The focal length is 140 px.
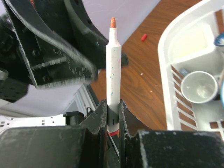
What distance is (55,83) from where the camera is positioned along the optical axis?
14.2cm

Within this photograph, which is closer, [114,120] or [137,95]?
[114,120]

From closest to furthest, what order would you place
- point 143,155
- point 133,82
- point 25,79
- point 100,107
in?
1. point 143,155
2. point 100,107
3. point 25,79
4. point 133,82

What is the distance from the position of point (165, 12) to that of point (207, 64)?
363 millimetres

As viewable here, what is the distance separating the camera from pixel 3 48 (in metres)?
0.203

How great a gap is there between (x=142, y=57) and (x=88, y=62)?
475 mm

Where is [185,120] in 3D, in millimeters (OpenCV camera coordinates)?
(144, 70, 279)

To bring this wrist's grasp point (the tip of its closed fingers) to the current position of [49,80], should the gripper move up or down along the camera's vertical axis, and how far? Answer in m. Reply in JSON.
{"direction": "up", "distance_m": 0.024}

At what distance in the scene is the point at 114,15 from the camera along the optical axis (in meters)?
0.615

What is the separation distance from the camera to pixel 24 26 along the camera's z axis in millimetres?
140

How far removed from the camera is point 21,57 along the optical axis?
221mm

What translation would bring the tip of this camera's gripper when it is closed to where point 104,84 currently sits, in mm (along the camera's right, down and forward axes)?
(-45, -24, 498)

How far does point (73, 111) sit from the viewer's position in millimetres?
474

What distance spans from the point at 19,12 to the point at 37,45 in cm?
3.3

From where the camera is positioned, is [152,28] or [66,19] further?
[152,28]

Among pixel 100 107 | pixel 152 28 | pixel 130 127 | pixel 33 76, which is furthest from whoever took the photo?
pixel 152 28

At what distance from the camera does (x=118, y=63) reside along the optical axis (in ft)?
0.361

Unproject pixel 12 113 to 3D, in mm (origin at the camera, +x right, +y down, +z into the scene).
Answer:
(-490, 134, 653)

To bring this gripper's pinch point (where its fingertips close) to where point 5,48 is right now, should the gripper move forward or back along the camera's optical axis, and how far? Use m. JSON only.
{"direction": "forward", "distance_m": 0.056}

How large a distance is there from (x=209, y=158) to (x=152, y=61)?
515 mm

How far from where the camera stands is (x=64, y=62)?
134 millimetres

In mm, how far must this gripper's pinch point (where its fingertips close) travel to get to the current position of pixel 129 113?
46

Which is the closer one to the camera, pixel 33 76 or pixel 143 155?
pixel 143 155

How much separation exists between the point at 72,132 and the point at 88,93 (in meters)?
0.682

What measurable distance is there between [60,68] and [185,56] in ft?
0.965

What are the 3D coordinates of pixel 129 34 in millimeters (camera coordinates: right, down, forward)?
(76, -254, 681)

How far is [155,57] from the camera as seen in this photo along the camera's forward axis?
51.8cm
